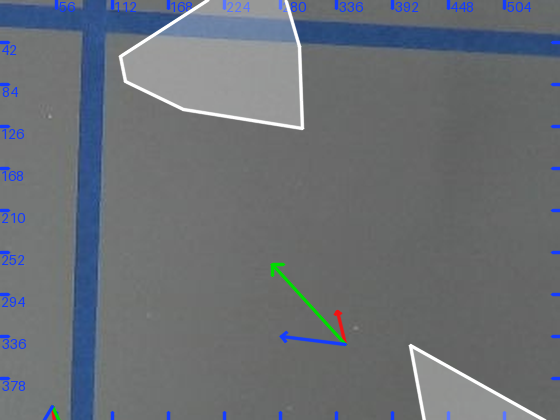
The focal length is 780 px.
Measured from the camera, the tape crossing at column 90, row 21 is 0.331 metres away.
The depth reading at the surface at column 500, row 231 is 0.359 metres.
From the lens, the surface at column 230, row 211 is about 0.342 metres away.
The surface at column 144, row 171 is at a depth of 0.336 metres.
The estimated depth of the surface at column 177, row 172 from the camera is 0.338 metres.
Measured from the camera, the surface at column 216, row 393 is 0.342 metres away.
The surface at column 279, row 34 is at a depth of 0.343 metres.
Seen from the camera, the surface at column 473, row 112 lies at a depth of 0.356 metres.
